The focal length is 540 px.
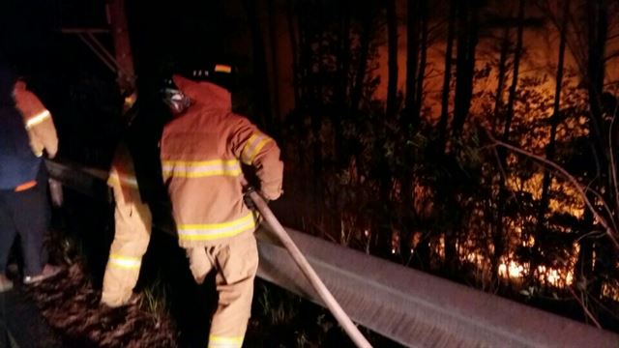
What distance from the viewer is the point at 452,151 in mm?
5113

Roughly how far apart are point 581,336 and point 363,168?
3.60 m

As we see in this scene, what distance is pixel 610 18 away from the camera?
3.99 m

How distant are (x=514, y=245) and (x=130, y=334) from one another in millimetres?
3125

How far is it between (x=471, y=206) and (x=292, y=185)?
2081 millimetres

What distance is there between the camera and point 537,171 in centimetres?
459

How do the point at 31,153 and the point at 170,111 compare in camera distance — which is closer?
the point at 170,111

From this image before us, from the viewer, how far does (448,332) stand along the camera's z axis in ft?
7.26

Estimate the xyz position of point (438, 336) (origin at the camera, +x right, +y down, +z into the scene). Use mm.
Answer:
(529, 668, 2232)

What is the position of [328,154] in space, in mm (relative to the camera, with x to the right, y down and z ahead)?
(208, -219, 6012)

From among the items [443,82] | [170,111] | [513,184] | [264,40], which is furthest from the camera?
[264,40]

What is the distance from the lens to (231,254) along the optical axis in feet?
9.59

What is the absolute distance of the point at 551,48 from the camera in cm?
488

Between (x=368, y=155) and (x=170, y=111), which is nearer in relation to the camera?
(x=170, y=111)

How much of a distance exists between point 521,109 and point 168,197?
11.7 ft

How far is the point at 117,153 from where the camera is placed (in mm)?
3520

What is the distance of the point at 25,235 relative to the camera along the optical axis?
3.93 m

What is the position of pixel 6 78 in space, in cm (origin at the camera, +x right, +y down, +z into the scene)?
(-194, -61, 348)

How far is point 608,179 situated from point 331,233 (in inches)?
82.7

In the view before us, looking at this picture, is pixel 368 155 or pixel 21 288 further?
pixel 368 155

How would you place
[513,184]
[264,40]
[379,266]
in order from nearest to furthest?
[379,266], [513,184], [264,40]

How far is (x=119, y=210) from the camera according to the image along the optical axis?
11.5ft

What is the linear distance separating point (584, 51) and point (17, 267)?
460 centimetres
